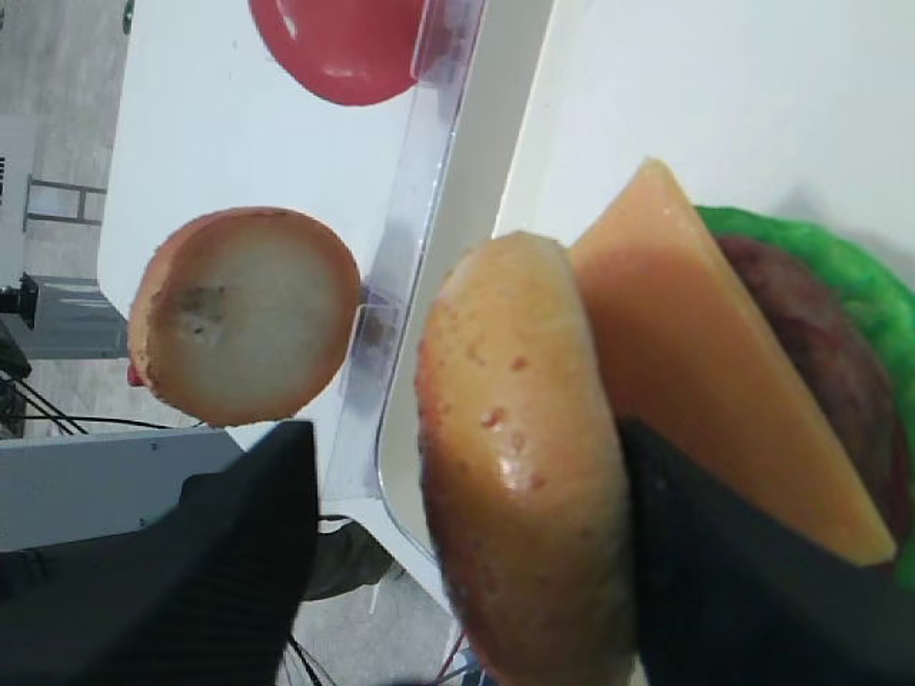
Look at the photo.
the bun located at 246,303 real width: 4 inches
